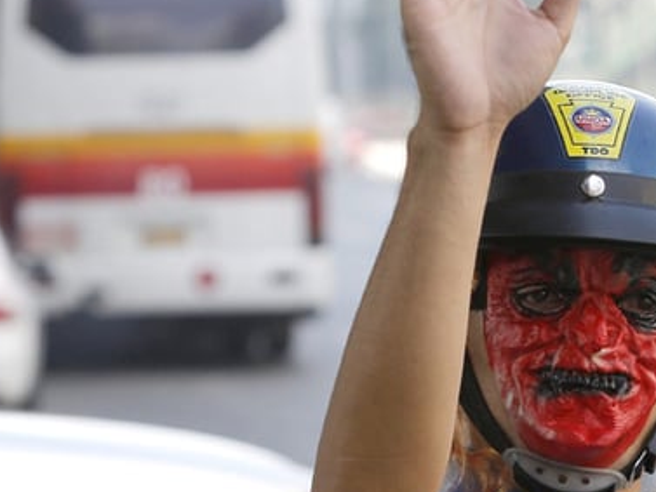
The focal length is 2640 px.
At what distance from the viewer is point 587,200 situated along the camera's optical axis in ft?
7.23

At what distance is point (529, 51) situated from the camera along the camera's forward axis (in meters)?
1.92

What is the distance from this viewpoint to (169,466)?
5.01 m

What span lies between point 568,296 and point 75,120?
1935cm

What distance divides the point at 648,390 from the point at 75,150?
19.3m

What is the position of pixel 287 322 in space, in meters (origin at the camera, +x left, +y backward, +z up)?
(0.35, -22.82, -0.66)

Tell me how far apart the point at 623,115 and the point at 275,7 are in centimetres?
1961

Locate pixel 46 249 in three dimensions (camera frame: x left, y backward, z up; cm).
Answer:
(227, -2142, -3)

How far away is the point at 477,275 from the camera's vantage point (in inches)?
89.4

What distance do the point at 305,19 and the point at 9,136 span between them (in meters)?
2.59

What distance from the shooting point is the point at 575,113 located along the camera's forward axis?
226cm

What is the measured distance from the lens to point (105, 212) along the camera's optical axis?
2141 centimetres

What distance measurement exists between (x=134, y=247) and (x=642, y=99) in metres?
19.2

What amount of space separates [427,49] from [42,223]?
1965 centimetres

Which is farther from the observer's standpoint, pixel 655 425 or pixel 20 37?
pixel 20 37

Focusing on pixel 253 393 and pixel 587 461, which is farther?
pixel 253 393

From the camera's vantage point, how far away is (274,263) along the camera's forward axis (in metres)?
21.4

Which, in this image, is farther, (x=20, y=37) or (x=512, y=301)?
(x=20, y=37)

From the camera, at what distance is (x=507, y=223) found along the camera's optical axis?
2208 mm

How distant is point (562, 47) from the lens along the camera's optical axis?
1.97m

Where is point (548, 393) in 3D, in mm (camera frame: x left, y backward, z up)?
(-188, -2238, -126)
